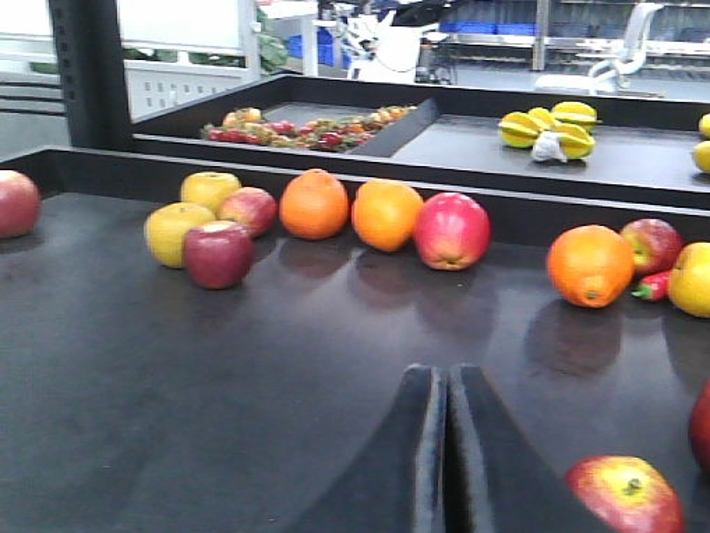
Input: The gripper should point straight at the deep-red apple at <621, 489>. How far must it move in each in-plane direction?
Output: 10 centimeters to the right, 20 centimeters down
Input: How far must the end effector move forward until its tips are level with the deep-red apple at <621, 489>?
Output: 22 centimeters
